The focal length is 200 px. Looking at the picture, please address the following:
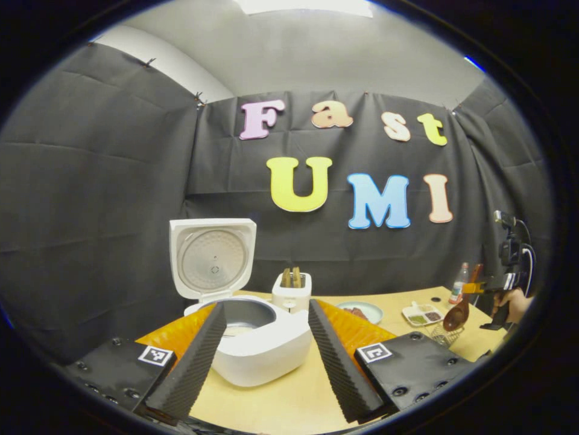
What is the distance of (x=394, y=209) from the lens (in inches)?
37.26

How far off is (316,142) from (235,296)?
1.01 meters

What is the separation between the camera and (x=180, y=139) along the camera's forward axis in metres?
1.00

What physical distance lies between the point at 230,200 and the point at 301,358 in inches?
38.30

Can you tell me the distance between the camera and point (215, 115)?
1.23 metres

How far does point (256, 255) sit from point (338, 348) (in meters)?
1.00

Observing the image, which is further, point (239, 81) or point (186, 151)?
point (239, 81)

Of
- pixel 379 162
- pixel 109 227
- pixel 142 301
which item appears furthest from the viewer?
pixel 379 162

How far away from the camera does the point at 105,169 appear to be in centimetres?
50.4

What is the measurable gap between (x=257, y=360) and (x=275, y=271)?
0.77m

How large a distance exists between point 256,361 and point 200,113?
5.597 feet

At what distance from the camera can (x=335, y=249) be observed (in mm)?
996

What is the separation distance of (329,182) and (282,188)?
0.26 metres

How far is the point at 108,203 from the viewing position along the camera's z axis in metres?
0.54

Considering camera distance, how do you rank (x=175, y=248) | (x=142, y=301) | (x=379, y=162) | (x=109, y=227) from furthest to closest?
(x=379, y=162) > (x=142, y=301) > (x=109, y=227) > (x=175, y=248)

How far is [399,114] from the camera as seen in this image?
3.235 feet

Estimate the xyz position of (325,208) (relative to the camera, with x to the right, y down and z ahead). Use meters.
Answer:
(0.194, -0.053, 1.026)

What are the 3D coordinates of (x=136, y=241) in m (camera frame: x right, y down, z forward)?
(-0.711, 0.129, 0.690)

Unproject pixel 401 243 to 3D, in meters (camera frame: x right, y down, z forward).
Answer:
(0.612, 0.154, 0.912)

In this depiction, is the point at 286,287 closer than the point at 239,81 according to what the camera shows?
Yes

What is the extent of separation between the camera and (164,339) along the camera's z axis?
71 mm

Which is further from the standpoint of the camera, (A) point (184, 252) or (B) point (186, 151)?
(B) point (186, 151)

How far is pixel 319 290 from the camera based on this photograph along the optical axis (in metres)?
0.98
